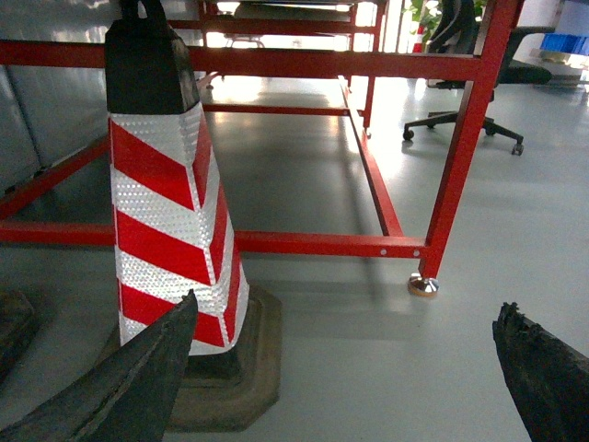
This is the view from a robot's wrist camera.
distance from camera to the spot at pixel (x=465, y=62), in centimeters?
Roughly 66.3 centimeters from the viewpoint.

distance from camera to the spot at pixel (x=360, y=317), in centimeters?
Roughly 89.1 centimeters from the viewpoint.

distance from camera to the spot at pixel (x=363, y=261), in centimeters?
Roughly 107.9 centimeters from the viewpoint.

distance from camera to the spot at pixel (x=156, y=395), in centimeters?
Roughly 8.0 centimeters from the viewpoint.

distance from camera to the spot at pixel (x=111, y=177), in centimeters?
Roughly 52.5 centimeters from the viewpoint.

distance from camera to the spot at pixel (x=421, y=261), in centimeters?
Roughly 94.8 centimeters from the viewpoint.

